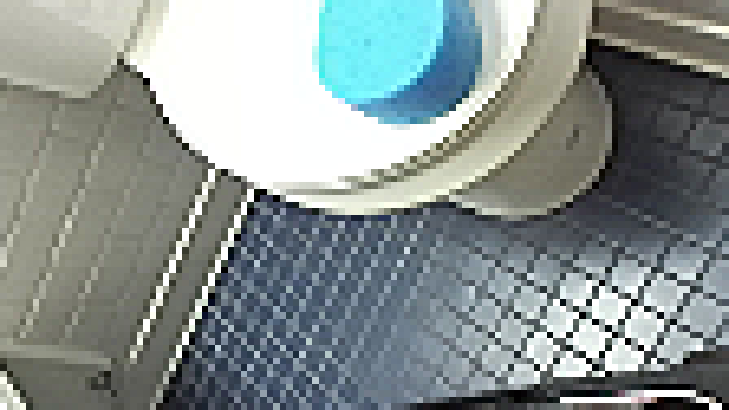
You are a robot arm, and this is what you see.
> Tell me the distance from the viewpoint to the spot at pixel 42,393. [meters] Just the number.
1.106
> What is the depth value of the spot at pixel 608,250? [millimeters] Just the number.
782
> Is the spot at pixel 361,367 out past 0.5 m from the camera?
yes
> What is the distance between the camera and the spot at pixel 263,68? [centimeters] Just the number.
62.8
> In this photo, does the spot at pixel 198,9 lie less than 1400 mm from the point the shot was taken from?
yes
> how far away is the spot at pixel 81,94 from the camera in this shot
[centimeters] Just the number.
84.3
